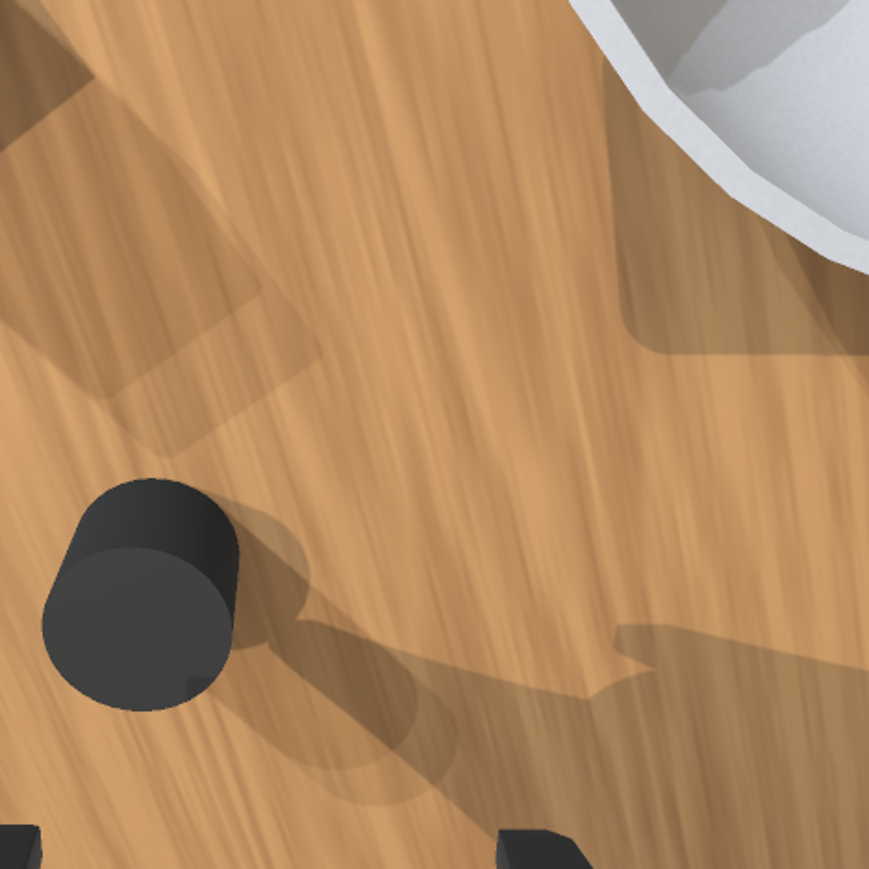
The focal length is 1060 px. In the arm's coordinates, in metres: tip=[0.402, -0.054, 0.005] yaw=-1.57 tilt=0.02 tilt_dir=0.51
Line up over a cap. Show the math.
Cap: at (145, 597)
Where the gripper would land: (276, 566)
Error right in the picture ≈ -0.017 m
Error up in the picture ≈ 0.007 m (measured in the arm's xy plane; from this camera angle, the point appears below the landing spot)
Picture right, in the arm's axes = (cos(yaw), sin(yaw)) = (cos(-1.57), sin(-1.57)) = (0.001, -1.000)
Picture up, in the arm's axes = (-sin(yaw), cos(yaw)) = (1.000, 0.001)
Move = error right · picture right + error up · picture up = -0.017 · (0.001, -1.000) + 0.007 · (1.000, 0.001) = (0.007, 0.017) m
Goal = tip + move = (0.402, -0.054) + (0.007, 0.017) = (0.409, -0.037) m
Length of the move = √(0.007² + 0.017²) = 0.018 m
Lined up before the move (within 0.02 m)? 0.018 < 0.02, so yes
